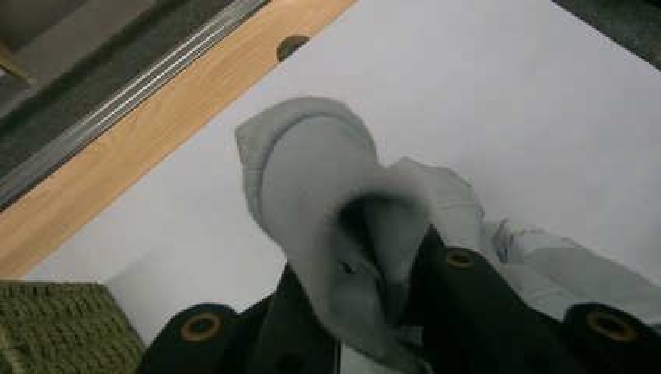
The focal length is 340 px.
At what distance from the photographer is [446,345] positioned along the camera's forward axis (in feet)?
0.214

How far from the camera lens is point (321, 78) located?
0.381 m

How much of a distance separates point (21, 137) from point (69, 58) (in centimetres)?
30.7

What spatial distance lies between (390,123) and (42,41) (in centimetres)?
141.5

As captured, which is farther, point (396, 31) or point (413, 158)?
point (396, 31)

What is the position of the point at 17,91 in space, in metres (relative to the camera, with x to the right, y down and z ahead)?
(-1.045, -0.321, 1.123)

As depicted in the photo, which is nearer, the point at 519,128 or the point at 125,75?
the point at 519,128

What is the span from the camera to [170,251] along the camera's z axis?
34.3 cm

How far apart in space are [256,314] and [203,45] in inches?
48.33

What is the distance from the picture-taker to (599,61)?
1.184 ft

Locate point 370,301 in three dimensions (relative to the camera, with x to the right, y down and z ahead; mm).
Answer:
(8, 24, 71)

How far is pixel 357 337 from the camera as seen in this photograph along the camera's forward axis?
66 millimetres

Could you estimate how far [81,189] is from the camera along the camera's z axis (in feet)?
1.280

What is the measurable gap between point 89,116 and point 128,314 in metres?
1.020

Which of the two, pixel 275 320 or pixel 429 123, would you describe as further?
pixel 429 123

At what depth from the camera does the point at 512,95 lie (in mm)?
359

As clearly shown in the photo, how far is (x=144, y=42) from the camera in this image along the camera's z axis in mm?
1153
